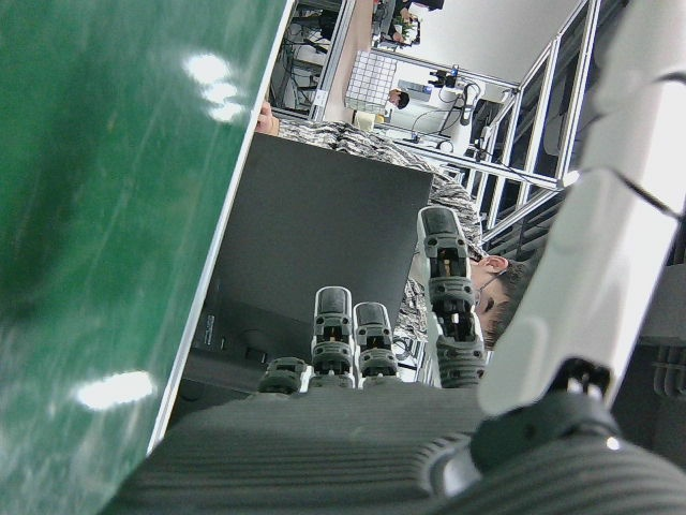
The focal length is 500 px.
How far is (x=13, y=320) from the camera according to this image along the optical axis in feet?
0.369

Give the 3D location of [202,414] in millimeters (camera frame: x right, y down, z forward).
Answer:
(-27, 29, 93)

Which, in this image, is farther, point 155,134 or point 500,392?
point 155,134

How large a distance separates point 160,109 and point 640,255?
0.460 feet

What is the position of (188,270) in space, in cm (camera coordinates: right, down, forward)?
(-7.2, 0.4, 23.0)

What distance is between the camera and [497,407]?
74 millimetres

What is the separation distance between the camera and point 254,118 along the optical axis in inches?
10.65

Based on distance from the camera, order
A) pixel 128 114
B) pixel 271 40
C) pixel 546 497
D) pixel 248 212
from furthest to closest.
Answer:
pixel 248 212
pixel 271 40
pixel 128 114
pixel 546 497

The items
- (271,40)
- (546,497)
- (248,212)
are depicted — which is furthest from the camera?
(248,212)

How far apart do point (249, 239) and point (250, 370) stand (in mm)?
158

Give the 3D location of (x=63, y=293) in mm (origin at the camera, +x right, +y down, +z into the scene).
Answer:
(-74, 8, 131)

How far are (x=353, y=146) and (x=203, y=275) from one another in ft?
3.299

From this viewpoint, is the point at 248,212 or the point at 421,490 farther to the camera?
the point at 248,212

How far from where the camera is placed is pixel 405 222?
0.565 meters

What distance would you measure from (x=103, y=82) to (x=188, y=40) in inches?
1.99

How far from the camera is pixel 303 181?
58.4 cm

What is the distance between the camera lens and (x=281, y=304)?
2.014ft

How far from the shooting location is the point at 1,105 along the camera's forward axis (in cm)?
9.1

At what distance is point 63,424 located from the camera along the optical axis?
5.93 inches

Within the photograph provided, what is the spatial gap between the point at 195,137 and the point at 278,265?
0.416 metres

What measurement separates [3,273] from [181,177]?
0.094m

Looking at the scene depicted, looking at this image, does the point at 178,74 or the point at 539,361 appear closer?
the point at 539,361

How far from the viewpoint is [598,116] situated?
75 millimetres
